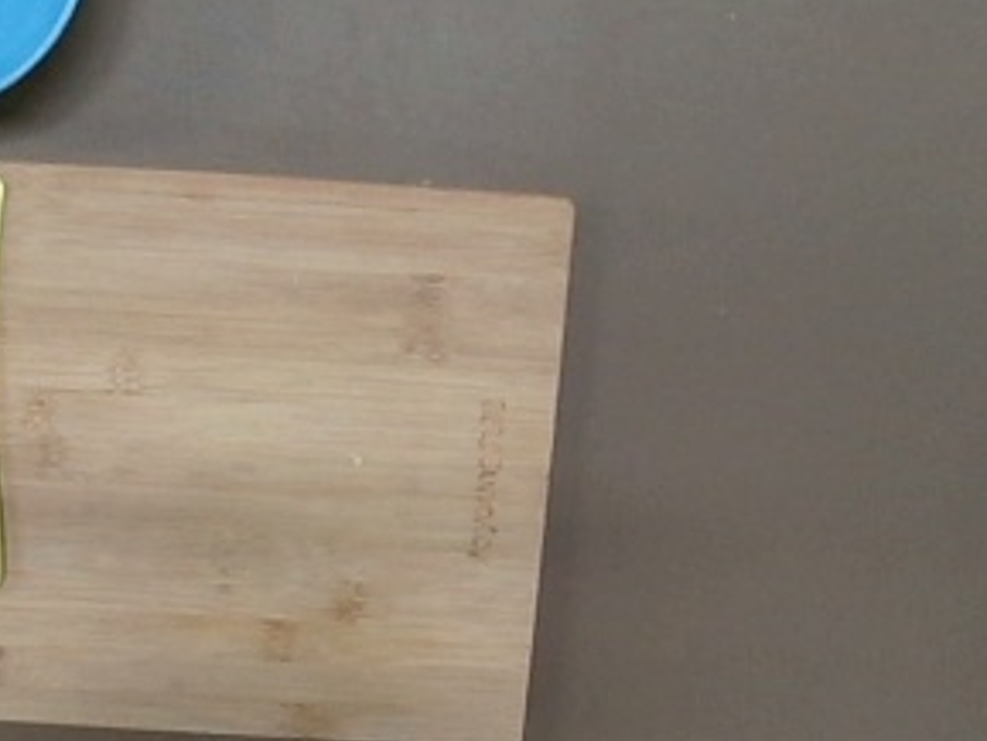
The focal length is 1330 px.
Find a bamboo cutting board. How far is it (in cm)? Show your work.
Position in the image: (281, 384)
Endpoints: (131, 725), (167, 173)
Apparent size = √((167 - 131)² + (725 - 173)²) = 553 px
True size ≈ 23.6 cm
Distance = focal length · true size / apparent size = 1330 · 23.6 / 553 = 56.8 cm
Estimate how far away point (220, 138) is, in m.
0.54
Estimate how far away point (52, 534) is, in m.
0.56
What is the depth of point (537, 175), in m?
0.54
